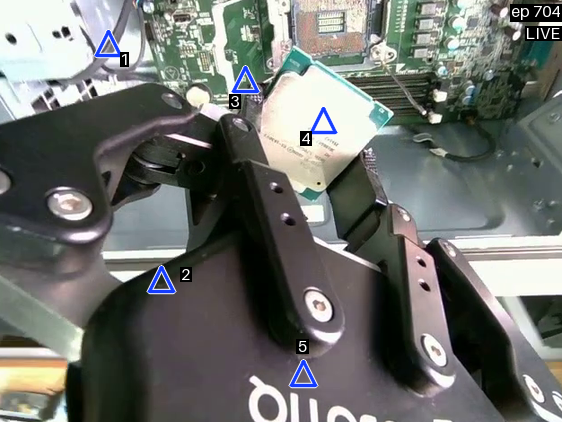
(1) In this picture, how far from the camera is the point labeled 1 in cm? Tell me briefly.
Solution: 22.5 cm from the camera.
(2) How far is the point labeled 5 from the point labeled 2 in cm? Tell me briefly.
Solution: Just about 3.0 cm.
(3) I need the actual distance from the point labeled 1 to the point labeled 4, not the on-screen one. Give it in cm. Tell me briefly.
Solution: About 16.8 cm.
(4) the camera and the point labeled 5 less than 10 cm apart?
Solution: Yes
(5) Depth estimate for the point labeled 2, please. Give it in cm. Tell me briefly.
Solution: Somewhere near 6.3 cm.
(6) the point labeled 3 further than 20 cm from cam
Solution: Yes
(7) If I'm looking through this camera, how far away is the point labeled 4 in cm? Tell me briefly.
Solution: It's 14.2 cm away.
